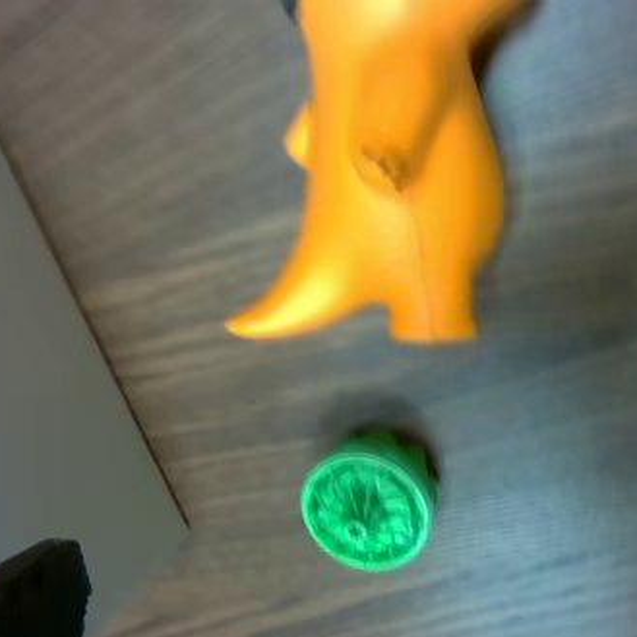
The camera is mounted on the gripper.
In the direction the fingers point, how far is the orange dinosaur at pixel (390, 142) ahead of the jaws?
Something like 73 mm.

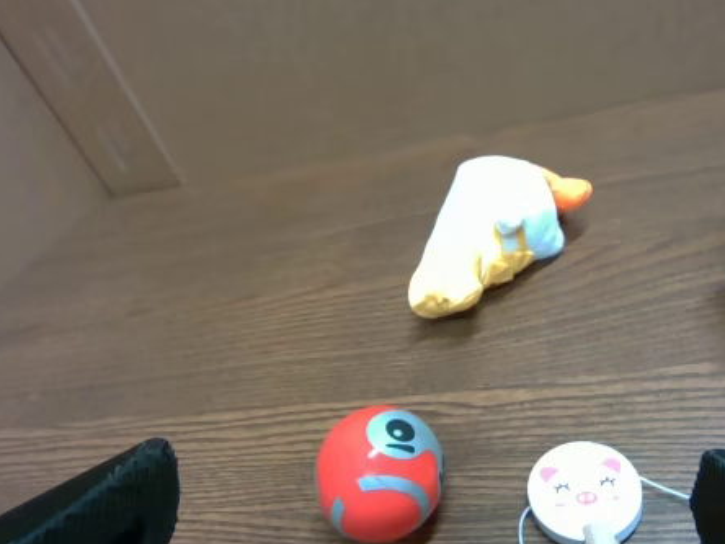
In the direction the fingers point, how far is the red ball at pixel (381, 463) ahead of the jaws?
Something like 94 mm.

